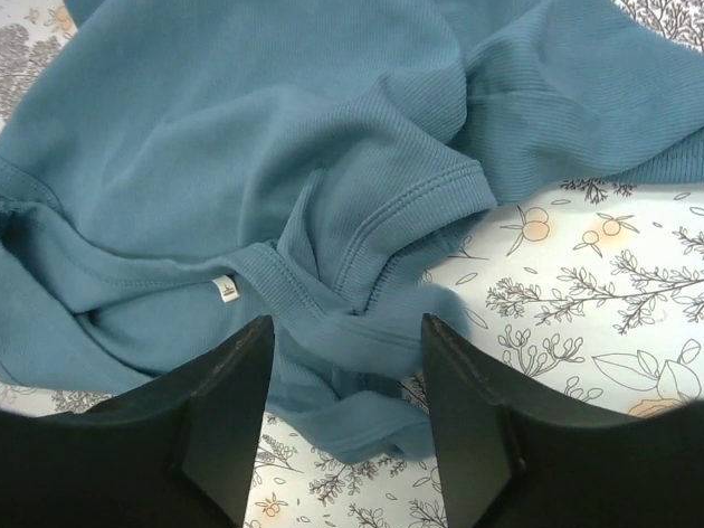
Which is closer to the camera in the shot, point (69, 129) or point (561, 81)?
point (561, 81)

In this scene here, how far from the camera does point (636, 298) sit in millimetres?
183

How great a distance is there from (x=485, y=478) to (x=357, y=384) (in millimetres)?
135

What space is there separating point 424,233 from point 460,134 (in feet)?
0.14

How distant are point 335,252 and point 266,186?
0.04 m

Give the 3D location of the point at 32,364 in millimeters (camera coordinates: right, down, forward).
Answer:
(-188, 59, 255)

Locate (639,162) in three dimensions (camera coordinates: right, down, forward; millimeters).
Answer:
(107, -38, 163)

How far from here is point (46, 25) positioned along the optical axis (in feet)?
0.93

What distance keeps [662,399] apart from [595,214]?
0.269 feet

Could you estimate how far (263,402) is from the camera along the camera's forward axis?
0.13 m

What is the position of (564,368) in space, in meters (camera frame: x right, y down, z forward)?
(0.093, 0.046, 0.191)

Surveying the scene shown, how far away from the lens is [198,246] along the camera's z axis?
0.24 meters

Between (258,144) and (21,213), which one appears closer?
(258,144)

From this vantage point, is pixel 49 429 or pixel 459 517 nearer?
pixel 49 429

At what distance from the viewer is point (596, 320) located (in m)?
0.19

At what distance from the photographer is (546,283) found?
7.62 inches

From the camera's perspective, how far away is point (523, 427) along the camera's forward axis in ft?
0.20

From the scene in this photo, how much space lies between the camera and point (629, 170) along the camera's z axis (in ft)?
0.57

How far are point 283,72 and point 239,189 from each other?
0.198 ft

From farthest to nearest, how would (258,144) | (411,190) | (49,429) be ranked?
1. (258,144)
2. (411,190)
3. (49,429)

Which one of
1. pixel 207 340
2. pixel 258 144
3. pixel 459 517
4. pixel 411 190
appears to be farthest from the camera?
pixel 207 340

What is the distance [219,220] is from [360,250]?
0.275 ft

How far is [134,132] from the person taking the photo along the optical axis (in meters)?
0.24
